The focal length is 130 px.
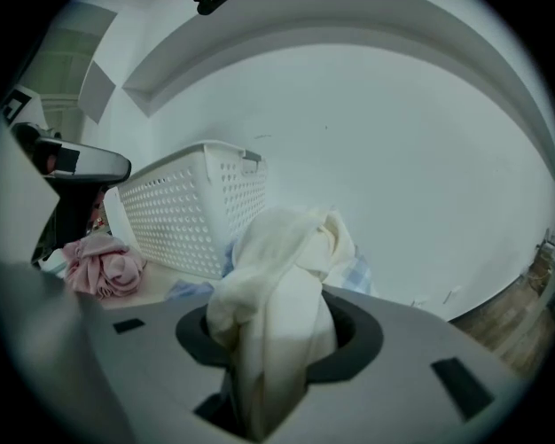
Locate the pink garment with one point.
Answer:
(102, 260)

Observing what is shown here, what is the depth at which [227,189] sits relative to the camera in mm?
188

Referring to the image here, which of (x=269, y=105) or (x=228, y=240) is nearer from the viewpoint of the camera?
(x=228, y=240)

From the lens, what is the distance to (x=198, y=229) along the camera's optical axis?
7.01 inches

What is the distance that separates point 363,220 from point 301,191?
19.0cm

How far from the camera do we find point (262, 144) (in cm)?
33.5

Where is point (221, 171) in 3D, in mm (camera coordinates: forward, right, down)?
(166, -76, -68)

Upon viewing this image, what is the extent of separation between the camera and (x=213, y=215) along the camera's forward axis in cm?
16.8

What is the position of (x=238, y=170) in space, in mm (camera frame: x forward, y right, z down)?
(211, -65, -86)

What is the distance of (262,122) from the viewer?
31.4 centimetres

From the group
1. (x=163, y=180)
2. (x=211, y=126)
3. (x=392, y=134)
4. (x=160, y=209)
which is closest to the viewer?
(x=163, y=180)

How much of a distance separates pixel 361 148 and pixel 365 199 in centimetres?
13.5

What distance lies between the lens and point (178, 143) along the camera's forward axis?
0.39 meters

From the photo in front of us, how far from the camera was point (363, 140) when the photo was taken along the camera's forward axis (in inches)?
10.66

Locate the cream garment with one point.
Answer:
[279,287]

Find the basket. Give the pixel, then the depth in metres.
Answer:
(191, 207), 0.166 metres

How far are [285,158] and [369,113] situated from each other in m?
0.25

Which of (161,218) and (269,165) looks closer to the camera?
(161,218)

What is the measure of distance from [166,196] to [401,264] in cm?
63.5

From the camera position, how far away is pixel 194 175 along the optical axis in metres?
0.15
